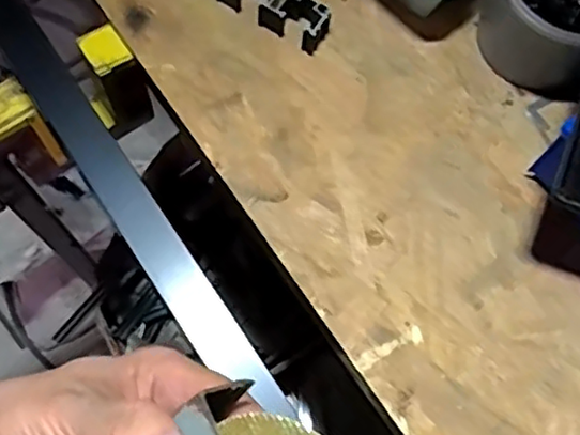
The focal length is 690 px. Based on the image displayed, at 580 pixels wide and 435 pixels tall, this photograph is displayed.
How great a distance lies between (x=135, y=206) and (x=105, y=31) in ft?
0.60

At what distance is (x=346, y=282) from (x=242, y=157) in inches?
5.38

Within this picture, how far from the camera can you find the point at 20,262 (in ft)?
3.80

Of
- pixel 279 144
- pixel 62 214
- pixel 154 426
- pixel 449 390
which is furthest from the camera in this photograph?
pixel 62 214

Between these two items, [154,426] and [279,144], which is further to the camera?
[279,144]

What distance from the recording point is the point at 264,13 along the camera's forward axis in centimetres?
62.3

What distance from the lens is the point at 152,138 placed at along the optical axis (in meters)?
1.27

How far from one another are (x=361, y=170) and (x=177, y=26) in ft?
0.69

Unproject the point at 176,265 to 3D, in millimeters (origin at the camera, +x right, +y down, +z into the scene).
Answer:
(-89, 38, 536)

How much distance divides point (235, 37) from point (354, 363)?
303 mm

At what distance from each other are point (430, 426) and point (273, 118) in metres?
0.28

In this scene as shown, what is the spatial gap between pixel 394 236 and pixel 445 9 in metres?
0.22

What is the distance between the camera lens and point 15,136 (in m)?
0.62

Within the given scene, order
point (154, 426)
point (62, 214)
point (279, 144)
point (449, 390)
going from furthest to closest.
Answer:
point (62, 214) > point (279, 144) > point (449, 390) > point (154, 426)

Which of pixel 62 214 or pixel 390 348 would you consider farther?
pixel 62 214

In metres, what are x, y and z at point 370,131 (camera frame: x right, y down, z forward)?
(0.070, -0.074, 0.614)

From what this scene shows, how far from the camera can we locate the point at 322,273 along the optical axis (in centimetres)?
56.3

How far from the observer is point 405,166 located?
0.61 meters

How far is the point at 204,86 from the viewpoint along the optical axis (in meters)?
0.61

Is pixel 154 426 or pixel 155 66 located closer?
pixel 154 426

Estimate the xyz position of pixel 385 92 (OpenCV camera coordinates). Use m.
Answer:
(0.084, -0.110, 0.624)

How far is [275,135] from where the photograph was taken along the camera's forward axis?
1.958ft

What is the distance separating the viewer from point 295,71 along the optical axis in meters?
0.62
